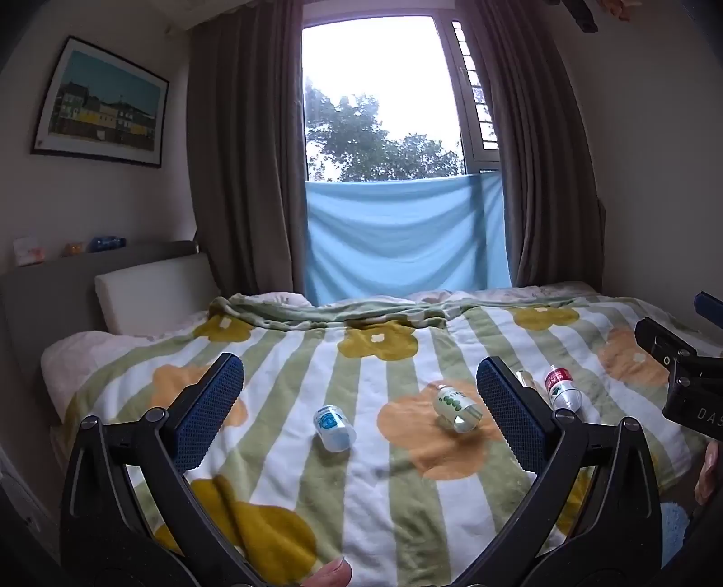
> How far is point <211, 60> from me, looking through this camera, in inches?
40.9 inches
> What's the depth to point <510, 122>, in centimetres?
106.8 centimetres
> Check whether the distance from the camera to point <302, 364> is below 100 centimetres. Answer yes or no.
Yes
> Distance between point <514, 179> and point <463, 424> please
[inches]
46.4 inches
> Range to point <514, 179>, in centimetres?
114.8 centimetres
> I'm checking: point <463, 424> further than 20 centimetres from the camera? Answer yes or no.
Yes
